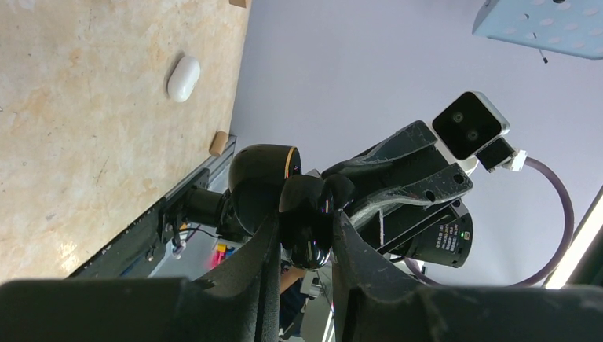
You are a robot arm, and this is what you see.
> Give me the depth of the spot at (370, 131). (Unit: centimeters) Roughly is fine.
Roughly 83 cm from the viewpoint.
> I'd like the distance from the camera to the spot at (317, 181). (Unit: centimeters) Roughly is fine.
Roughly 13 cm from the viewpoint.
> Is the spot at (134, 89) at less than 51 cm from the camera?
Yes.
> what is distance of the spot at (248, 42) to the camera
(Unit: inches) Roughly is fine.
31 in.
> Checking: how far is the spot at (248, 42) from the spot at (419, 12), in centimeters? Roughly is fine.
Roughly 39 cm in a straight line.
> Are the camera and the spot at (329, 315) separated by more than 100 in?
No.
